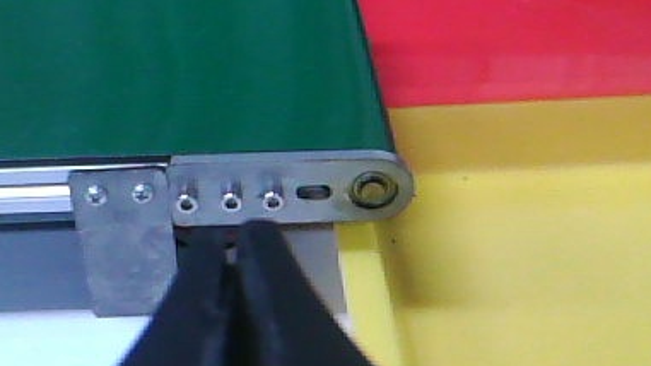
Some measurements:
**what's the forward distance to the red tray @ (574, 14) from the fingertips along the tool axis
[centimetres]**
36.6 centimeters.

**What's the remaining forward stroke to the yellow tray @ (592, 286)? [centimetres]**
16.5 centimeters.

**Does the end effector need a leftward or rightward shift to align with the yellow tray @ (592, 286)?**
Right.

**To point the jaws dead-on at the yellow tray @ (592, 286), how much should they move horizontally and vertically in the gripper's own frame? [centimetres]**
13.4 centimeters right / 11.8 centimeters down.

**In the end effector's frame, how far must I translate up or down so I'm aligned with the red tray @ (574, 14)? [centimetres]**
7.5 centimeters down.

